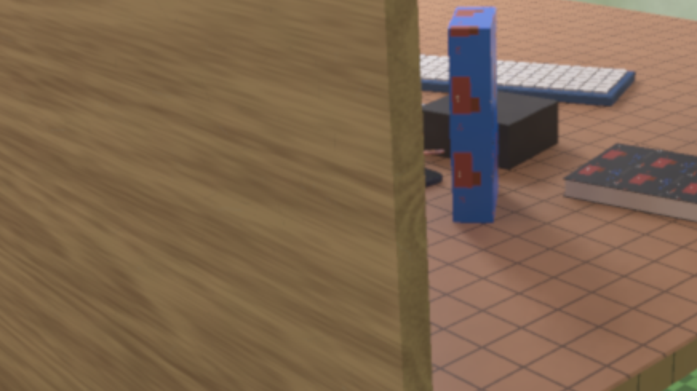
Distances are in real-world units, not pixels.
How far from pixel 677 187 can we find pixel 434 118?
0.918 ft

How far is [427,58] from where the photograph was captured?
149.4cm

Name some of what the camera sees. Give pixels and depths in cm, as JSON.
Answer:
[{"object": "book", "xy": [678, 185], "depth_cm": 97.5}]

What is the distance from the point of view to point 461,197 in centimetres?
96.4

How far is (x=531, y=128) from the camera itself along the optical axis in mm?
1115

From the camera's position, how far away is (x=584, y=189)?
1002 mm

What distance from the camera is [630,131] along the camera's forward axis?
3.918 feet

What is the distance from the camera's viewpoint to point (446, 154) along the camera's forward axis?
1141 mm

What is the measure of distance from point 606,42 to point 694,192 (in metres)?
0.696

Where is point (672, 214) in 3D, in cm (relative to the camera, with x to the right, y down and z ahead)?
(29.2, 1.8, 95.3)

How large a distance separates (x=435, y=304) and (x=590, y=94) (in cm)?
56.0

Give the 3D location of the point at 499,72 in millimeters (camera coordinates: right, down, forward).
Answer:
(197, -161, 1402)

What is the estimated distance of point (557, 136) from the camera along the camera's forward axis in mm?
1162

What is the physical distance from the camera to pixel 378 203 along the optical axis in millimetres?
529
